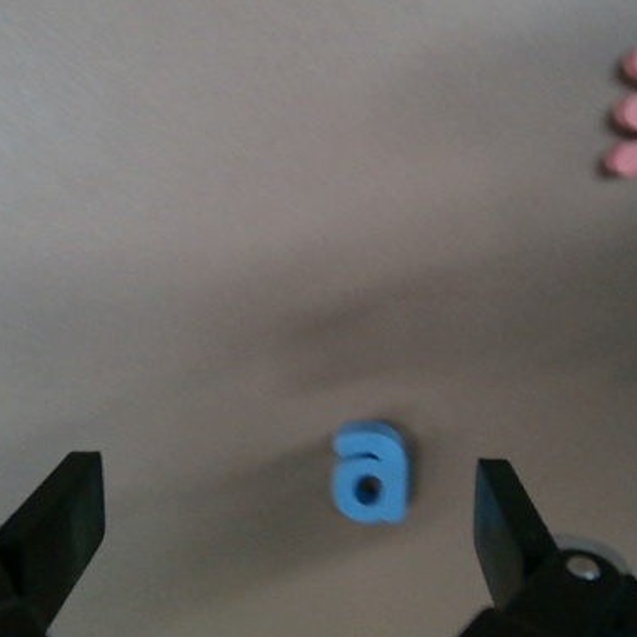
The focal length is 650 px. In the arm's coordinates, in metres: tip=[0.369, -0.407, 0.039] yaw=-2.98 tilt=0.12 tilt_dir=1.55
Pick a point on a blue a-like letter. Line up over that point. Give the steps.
Blue a-like letter: pixel (371, 472)
Where the gripper would land: (301, 405)
Gap right in the picture ≈ 0.023 m
Gap up in the picture ≈ -0.021 m
Picture right, in the arm's axes = (cos(yaw), sin(yaw)) = (cos(-2.98), sin(-2.98)) = (-0.987, -0.161)
Picture up, in the arm's axes = (-sin(yaw), cos(yaw)) = (0.161, -0.987)
Move = gap right × picture right + gap up × picture up = 0.023 × (-0.987, -0.161) + (-0.021) × (0.161, -0.987) = (-0.026, 0.017) m
Target = tip + move = (0.369, -0.407) + (-0.026, 0.017) = (0.343, -0.390) m
Length of the move = √((-0.026)² + 0.017²) = 0.031 m
Lined up to begin with (within 0.02 m)? 0.031 ≥ 0.02, so no
